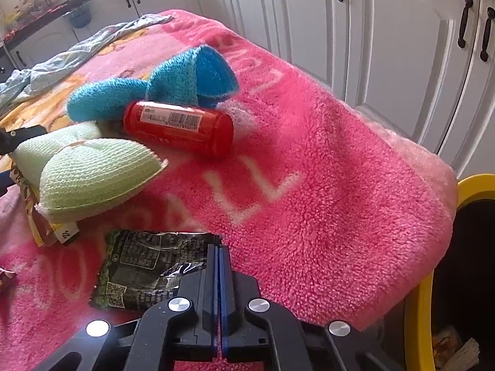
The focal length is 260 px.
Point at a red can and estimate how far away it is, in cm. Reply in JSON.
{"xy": [197, 130], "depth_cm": 17.1}
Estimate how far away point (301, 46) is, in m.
0.875
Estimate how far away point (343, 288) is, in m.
0.110
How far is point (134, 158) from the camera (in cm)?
14.2
